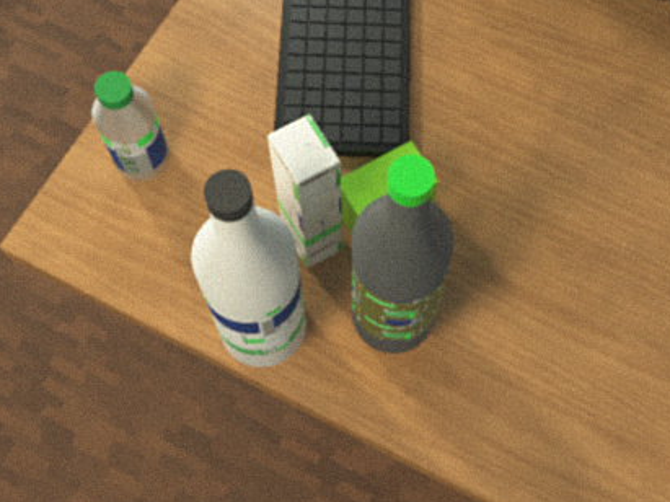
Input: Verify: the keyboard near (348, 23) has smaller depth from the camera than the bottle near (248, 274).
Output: No
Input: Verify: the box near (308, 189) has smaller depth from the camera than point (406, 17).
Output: Yes
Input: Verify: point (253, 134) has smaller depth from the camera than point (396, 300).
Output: No
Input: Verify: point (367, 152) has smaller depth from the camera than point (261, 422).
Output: Yes
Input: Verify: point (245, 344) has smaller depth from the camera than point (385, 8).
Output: Yes
